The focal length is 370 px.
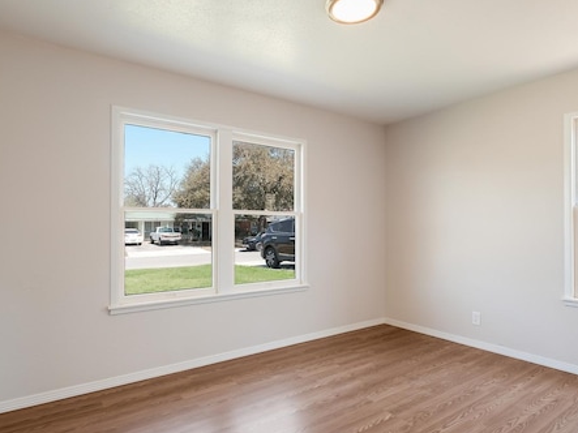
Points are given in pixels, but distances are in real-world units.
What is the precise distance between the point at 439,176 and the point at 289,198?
1784mm

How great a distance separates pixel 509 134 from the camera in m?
3.64

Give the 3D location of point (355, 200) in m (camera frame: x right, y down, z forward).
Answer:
(0.85, -0.20, 4.66)

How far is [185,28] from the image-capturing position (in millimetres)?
2669

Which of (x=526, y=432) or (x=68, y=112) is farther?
(x=68, y=112)

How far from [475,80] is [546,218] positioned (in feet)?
4.75

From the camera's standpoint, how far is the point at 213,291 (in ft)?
11.8

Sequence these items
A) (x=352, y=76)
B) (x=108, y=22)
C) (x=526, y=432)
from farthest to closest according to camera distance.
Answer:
(x=352, y=76) > (x=108, y=22) > (x=526, y=432)

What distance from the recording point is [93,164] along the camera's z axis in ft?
9.94

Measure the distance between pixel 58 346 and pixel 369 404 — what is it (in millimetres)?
2356

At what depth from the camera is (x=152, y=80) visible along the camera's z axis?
10.9 feet

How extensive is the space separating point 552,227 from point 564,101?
1131 millimetres

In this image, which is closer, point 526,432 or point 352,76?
point 526,432

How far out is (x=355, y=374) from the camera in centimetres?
315

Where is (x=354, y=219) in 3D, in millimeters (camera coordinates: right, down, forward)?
(833, 49, 4634)

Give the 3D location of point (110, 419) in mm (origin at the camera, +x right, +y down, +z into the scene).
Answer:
(-1198, 1370, 2477)

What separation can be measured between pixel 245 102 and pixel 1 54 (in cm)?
192

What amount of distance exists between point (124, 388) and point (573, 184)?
13.8 ft

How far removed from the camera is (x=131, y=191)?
3.26 metres

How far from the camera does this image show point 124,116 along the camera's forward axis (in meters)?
3.23

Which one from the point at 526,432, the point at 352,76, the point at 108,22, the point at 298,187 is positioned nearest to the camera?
the point at 526,432

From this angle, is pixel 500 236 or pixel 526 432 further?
pixel 500 236

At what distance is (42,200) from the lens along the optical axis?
281 cm
